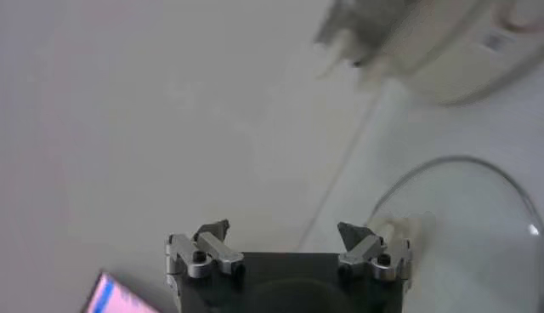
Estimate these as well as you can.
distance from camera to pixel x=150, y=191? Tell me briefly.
Seen from the camera, pixel x=150, y=191 lies at a depth of 70.7cm.
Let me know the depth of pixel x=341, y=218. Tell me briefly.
Pixel x=341, y=218 lies at roughly 58.5cm from the camera.
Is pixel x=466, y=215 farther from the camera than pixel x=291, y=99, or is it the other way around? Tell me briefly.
Given pixel x=466, y=215 and pixel x=291, y=99, the farther one from the lens is pixel x=291, y=99.
